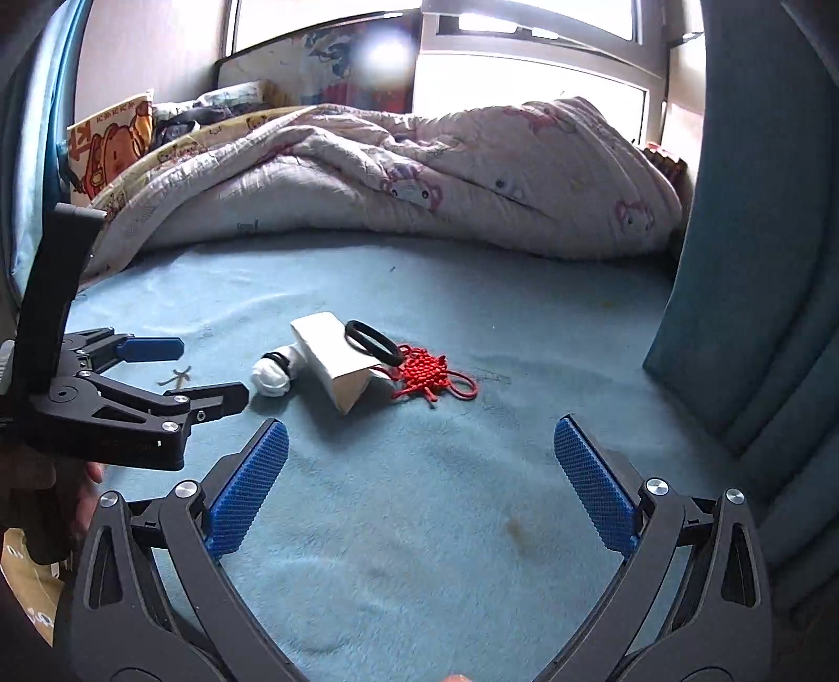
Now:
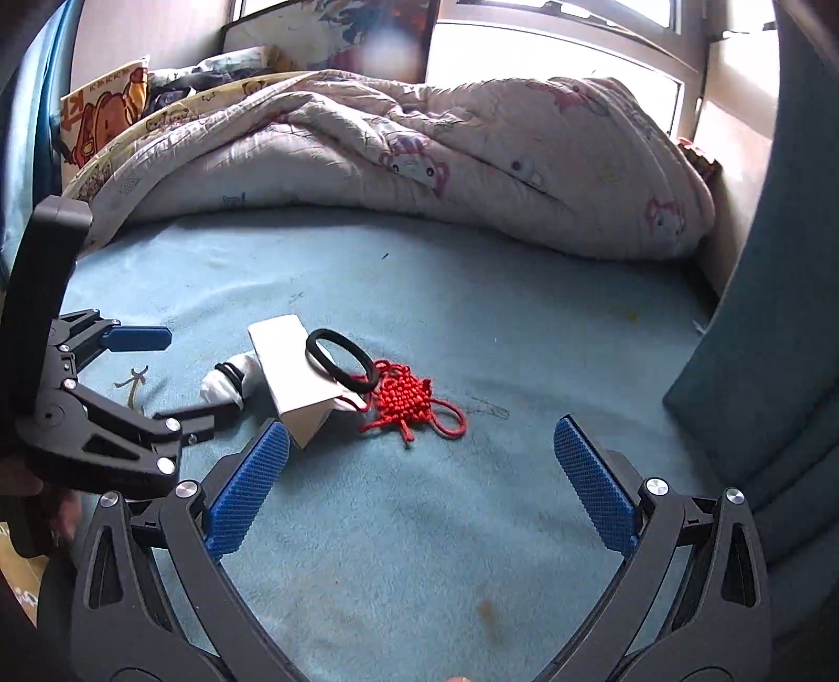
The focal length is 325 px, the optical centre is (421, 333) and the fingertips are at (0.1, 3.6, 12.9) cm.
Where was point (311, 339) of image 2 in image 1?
[348, 326]
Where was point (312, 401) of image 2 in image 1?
[355, 369]
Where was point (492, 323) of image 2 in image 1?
[491, 316]
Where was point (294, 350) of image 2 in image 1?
[335, 335]
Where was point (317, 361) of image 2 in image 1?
[356, 341]
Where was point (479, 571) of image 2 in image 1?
[503, 496]
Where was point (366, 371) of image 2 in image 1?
[393, 352]
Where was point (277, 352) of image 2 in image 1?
[320, 338]
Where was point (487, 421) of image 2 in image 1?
[494, 386]
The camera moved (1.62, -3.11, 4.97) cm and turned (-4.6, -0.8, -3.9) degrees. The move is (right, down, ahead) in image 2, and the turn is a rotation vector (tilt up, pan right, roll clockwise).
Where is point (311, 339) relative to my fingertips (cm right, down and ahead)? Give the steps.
Match in image 1: (348, 326)
Lens distortion: small
Without the rotation = (348, 326) rotated by (4.6, 0.8, 3.9) degrees = (354, 295)
Parallax in y = 295 - 339 = -44 px
Pixels from centre = 295 - 333 = -38 px
Depth = (focal length × move down - pixels from centre × move ahead) / parallax = (325 × (-3.11) - (-38) × 4.97) / (-44) = (-1010.75 - (-188.86)) / (-44) = -821.89 / (-44) = 18.7 cm
Right of the camera ≈ -6.6 cm
Down from the camera ≈ 0.4 cm
Offset = (right, down, depth) - fingertips = (-6.6, 0.4, 18.7) - (0.1, 3.6, 12.9) = (-6.7, -3.2, 5.8) cm
If I closed now, would that point be between the fingertips? no
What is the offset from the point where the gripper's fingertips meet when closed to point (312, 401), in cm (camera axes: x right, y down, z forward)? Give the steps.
Match in image 1: (355, 369)
Lens distortion: small
Without the rotation = (355, 369) rotated by (4.6, 0.8, 3.9) degrees = (359, 338)
Parallax in y = 338 - 401 = -63 px
Pixels from centre = 338 - 333 = 5 px
Depth = (focal length × move down - pixels from centre × move ahead) / parallax = (325 × (-3.11) - 5 × 4.97) / (-63) = (-1010.75 - 24.85) / (-63) = -1035.6 / (-63) = 16.4 cm
Right of the camera ≈ -5.8 cm
Down from the camera ≈ 3.6 cm
Offset = (right, down, depth) - fingertips = (-5.8, 3.6, 16.4) - (0.1, 3.6, 12.9) = (-5.9, 0.0, 3.5) cm
If I closed now, would that point be between the fingertips? no
